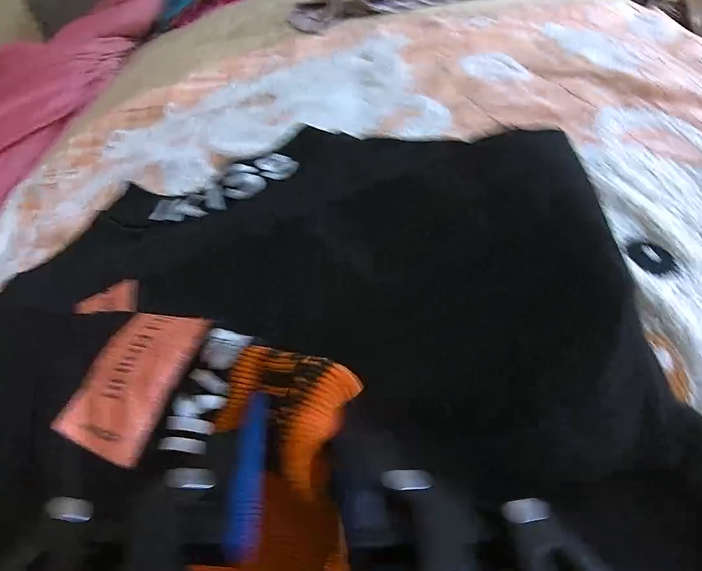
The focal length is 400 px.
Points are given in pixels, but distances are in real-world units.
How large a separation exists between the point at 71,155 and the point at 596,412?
525mm

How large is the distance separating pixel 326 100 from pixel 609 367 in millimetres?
284

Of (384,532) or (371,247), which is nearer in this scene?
(384,532)

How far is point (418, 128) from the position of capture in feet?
0.815

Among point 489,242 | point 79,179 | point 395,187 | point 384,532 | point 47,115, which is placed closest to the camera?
point 384,532

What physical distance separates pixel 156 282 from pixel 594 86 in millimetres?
336

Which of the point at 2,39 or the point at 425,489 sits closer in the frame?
the point at 425,489

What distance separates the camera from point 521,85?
0.859ft

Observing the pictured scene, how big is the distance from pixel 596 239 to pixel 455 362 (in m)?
0.075

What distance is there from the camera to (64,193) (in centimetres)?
35.4

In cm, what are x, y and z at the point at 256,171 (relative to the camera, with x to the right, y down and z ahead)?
(-5.4, -6.7, 22.1)

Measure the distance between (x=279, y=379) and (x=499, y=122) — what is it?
0.714ft

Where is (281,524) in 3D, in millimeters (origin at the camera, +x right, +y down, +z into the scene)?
(-16, 59, 85)

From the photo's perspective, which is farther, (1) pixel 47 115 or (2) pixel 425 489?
(1) pixel 47 115

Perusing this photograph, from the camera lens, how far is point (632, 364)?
10.3cm

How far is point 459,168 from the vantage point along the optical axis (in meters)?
0.179

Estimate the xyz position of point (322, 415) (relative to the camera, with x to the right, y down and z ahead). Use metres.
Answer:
(-0.007, 0.033, 0.099)

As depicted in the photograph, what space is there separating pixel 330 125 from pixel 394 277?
6.63 inches

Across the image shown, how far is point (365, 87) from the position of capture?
0.304 metres

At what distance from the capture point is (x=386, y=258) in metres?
0.161

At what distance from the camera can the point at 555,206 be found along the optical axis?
0.486 ft

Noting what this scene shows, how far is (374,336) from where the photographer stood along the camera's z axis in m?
0.141

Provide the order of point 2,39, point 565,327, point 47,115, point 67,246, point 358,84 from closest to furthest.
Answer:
point 565,327, point 67,246, point 358,84, point 47,115, point 2,39
